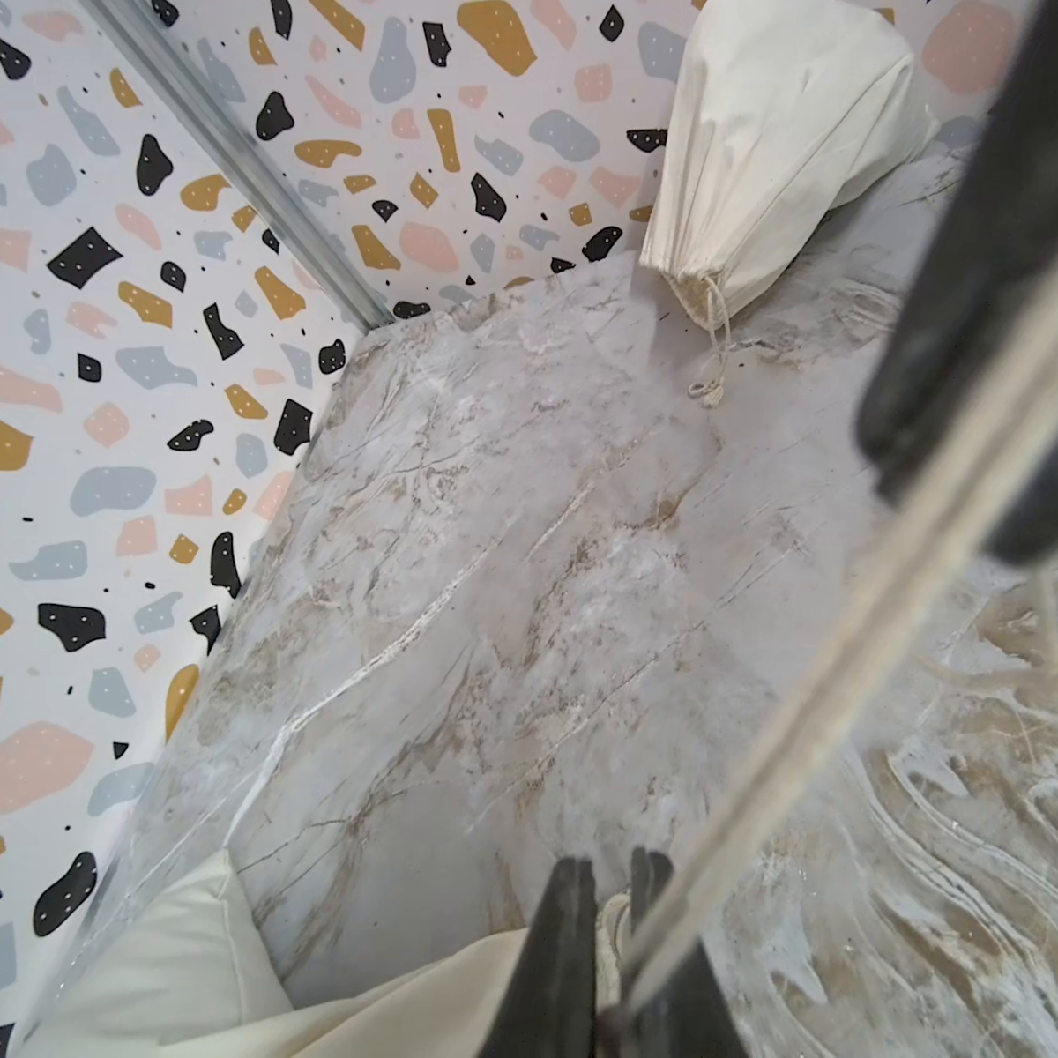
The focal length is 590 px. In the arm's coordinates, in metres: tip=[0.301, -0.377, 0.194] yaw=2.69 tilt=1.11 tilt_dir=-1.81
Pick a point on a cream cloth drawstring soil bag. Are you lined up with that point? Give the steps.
Cream cloth drawstring soil bag: pixel (798, 108)
Going straight down, the gripper lands at: (792, 943)
Gap right in the picture: about 0.086 m
Gap up in the picture: about 0.412 m
Picture right, in the arm's axes = (cos(yaw), sin(yaw)) = (cos(2.69), sin(2.69)) = (-0.900, 0.436)
Picture up, in the arm's axes = (-sin(yaw), cos(yaw)) = (-0.436, -0.900)
Move = gap right * picture right + gap up * picture up = 0.086 * (-0.900, 0.436) + 0.412 * (-0.436, -0.900) = (-0.257, -0.333) m
Goal = tip + move = (0.301, -0.377) + (-0.257, -0.333) = (0.044, -0.710) m
Length of the move = sqrt((-0.257)^2 + (-0.333)^2) = 0.421 m
Lined up (within 0.02 m)? 0.421 >= 0.02, so no
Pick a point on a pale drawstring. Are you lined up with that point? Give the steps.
Pale drawstring: pixel (710, 391)
Going straight down, the gripper lands at: (792, 943)
Gap right in the picture: about -0.005 m
Gap up in the picture: about 0.293 m
Picture right, in the arm's axes = (cos(yaw), sin(yaw)) = (cos(2.69), sin(2.69)) = (-0.900, 0.436)
Picture up, in the arm's axes = (-sin(yaw), cos(yaw)) = (-0.436, -0.900)
Move = gap right * picture right + gap up * picture up = -0.005 * (-0.900, 0.436) + 0.293 * (-0.436, -0.900) = (-0.123, -0.266) m
Goal = tip + move = (0.301, -0.377) + (-0.123, -0.266) = (0.178, -0.643) m
Length of the move = sqrt((-0.123)^2 + (-0.266)^2) = 0.293 m
Lined up (within 0.02 m)? 0.293 >= 0.02, so no
